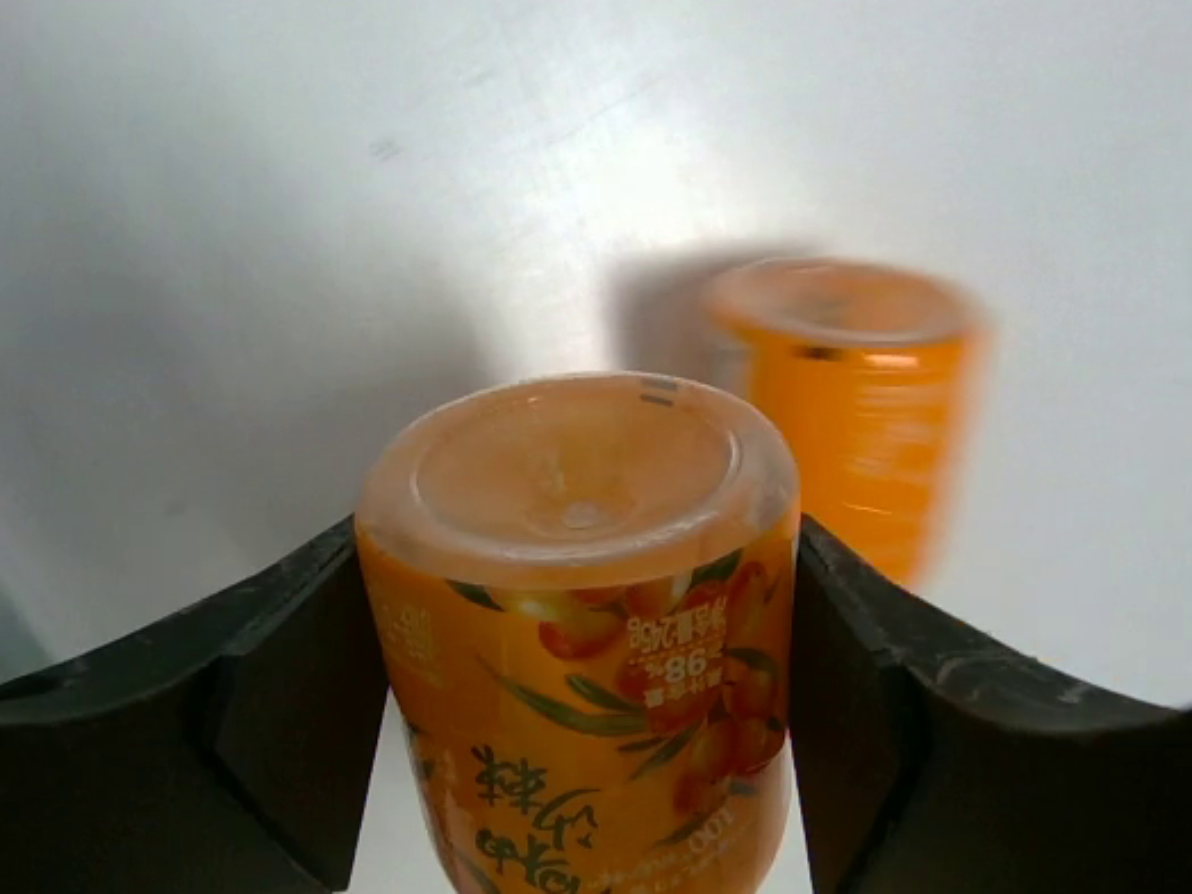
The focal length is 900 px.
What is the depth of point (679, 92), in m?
0.24
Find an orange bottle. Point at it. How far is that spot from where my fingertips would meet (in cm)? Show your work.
Where the fingertips would meet: at (587, 530), depth ≈ 14.9 cm
Orange bottle: at (581, 672), depth ≈ 10.3 cm
Forward = object depth − fingertip depth = 10.3 − 14.9 = -4.6 cm
Right of the fingertips ≈ 0.1 cm
Down from the fingertips ≈ 1.1 cm
Total distance = √(forward² + right² + down²) = √((-4.6)² + 0.1² + 1.1²) = 4.7 cm
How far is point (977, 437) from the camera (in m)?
0.29
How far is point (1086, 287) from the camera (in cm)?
28.9
